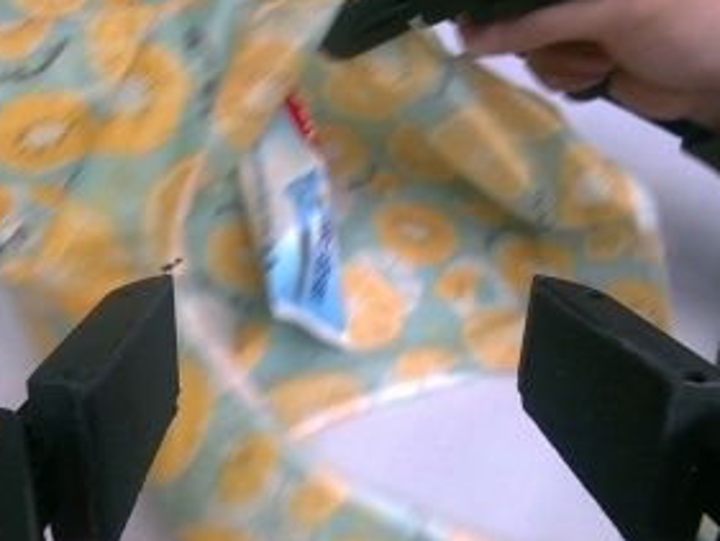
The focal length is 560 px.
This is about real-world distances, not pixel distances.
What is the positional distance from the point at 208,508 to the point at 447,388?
125mm

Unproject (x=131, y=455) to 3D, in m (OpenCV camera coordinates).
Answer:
(-0.033, 0.027, 0.077)

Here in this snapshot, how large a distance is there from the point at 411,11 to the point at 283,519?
0.206m

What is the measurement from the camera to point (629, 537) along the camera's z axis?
79mm

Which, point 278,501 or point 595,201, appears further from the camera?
point 595,201

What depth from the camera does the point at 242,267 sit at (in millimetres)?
275

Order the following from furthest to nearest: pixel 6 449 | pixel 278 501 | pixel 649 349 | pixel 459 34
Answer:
pixel 459 34 → pixel 278 501 → pixel 649 349 → pixel 6 449

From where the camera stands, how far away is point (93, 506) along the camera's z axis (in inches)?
2.58

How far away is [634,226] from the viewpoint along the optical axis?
31.4cm

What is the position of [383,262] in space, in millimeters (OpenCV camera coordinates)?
(11, -4, 301)

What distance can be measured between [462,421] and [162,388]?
0.194 meters

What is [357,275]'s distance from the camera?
290 mm

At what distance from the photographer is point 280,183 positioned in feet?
0.879

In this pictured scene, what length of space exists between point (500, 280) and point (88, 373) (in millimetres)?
275

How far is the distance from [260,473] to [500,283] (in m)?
0.177

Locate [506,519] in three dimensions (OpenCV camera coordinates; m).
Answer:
(0.061, 0.105, 0.241)

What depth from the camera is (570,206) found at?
0.318 m

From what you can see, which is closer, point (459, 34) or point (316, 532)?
point (316, 532)

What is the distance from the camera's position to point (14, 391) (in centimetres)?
21.4

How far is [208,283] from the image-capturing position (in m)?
0.265

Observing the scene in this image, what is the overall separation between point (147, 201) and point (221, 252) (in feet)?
0.222

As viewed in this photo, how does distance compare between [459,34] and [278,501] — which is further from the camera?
[459,34]

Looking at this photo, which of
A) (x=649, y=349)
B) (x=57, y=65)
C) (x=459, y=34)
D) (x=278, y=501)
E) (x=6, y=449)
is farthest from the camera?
(x=57, y=65)
